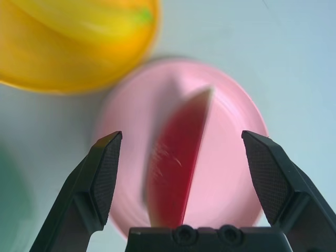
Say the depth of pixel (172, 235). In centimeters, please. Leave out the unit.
6.3
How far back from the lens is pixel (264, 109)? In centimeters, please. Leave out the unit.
27.0
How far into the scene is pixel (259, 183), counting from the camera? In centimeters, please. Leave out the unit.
10.4
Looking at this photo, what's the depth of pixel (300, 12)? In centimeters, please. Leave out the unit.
32.9
